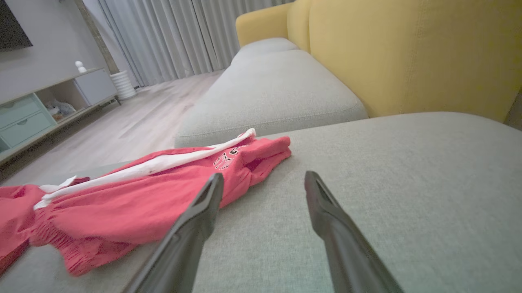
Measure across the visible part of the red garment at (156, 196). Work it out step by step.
True size ~ 27.4 cm
Edges: (51, 244), (288, 137)
Size in the image = sqrt((288 - 51)**2 + (244 - 137)**2) = 260 px
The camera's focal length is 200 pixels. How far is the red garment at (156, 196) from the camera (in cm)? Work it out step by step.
Depth = focal length * true size / size in the image = 200 * 27.4 / 260 = 21.1 cm
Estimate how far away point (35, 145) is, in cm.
194.1
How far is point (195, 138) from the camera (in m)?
0.552
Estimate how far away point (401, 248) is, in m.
0.161
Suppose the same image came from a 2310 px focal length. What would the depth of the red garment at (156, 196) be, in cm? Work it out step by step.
Depth = focal length * true size / size in the image = 2310 * 27.4 / 260 = 243.4 cm
